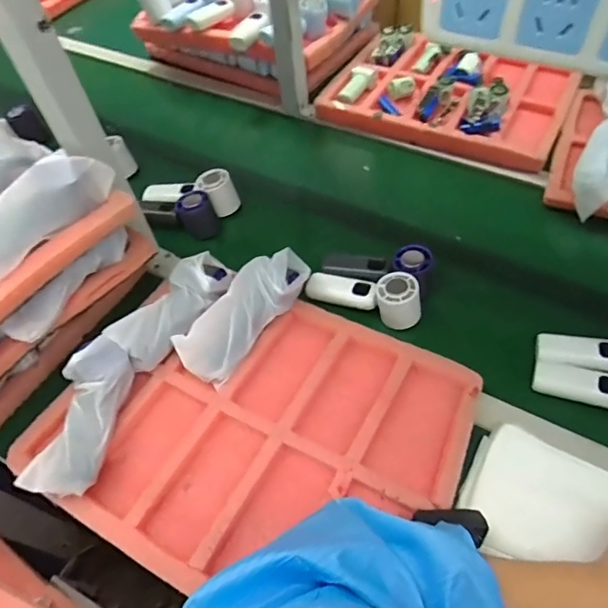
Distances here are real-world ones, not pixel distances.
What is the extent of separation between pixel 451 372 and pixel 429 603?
25.4 cm

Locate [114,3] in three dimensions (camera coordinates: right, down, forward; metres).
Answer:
(-0.464, -0.738, 1.210)

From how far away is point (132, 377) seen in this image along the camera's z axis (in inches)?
22.00

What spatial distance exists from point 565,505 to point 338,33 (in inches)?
36.18

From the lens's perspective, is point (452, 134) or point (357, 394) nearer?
point (357, 394)

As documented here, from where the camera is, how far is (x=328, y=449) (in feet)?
1.61

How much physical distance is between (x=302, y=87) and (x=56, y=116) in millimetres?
493

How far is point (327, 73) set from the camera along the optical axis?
996 mm

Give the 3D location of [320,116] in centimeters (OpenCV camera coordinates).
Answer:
(3.2, -35.6, 90.5)

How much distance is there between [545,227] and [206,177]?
0.54m

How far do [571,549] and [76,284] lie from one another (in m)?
0.59

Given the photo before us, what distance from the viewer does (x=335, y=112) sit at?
34.82 inches

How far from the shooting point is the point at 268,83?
98.2 centimetres

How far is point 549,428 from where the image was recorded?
0.50m

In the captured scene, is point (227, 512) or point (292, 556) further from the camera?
point (227, 512)

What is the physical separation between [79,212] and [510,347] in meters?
0.55

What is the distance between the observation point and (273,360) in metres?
0.57

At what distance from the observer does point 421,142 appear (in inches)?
32.19

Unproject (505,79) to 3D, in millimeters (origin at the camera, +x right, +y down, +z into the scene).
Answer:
(373, -413, 862)

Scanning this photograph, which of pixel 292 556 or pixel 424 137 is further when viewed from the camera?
pixel 424 137

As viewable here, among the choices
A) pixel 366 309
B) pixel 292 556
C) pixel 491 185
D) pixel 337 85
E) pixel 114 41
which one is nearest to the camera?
pixel 292 556

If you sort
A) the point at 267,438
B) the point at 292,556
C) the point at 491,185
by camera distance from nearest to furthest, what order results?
1. the point at 292,556
2. the point at 267,438
3. the point at 491,185

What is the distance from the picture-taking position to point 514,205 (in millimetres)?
744
